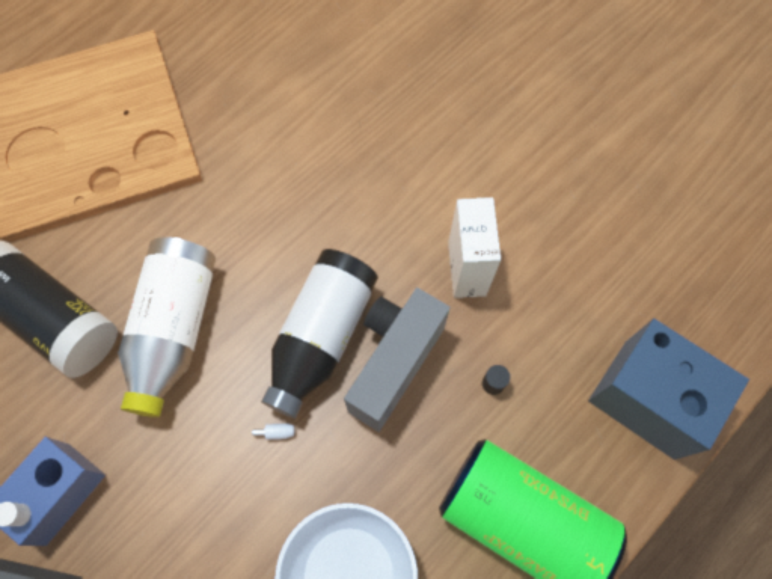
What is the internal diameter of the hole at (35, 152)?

2 in.

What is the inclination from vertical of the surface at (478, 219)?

90 deg.

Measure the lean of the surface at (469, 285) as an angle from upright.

0 deg.

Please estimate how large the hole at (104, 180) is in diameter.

1 in.

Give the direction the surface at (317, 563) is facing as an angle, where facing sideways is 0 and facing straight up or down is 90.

89 deg.

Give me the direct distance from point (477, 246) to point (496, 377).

4 in.

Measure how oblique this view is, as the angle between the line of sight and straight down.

20 deg.

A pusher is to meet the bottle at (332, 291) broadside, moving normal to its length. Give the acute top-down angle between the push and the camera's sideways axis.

24 deg.

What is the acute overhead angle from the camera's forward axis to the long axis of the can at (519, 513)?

58 deg.

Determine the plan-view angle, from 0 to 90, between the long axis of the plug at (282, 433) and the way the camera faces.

87 deg.

